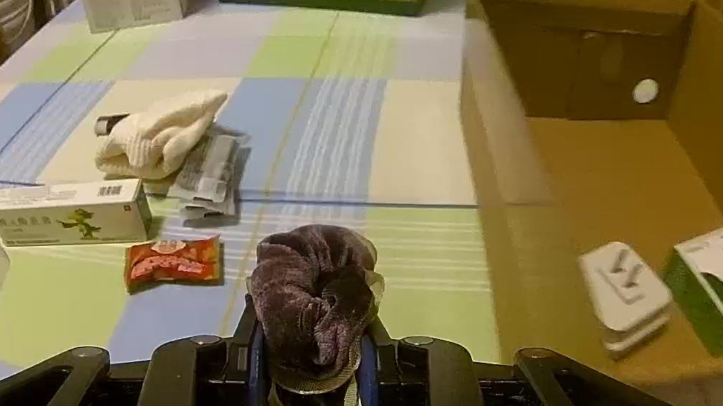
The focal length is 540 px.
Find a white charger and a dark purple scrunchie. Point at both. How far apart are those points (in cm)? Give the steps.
White charger: at (625, 292), depth ≈ 26.8 cm
Dark purple scrunchie: at (318, 288), depth ≈ 13.2 cm
Difference across the image ≈ 18.2 cm
Depth difference = 26.8 − 13.2 = 13.6 cm
Distance = √(difference across the image² + depth difference²) = √(18.2² + 13.6²) = 22.7 cm
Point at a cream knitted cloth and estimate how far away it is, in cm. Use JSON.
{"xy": [163, 137], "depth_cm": 40.6}
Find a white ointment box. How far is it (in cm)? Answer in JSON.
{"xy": [73, 220], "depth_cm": 37.3}
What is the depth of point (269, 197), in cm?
41.0
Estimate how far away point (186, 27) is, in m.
0.661
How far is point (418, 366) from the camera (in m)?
0.099
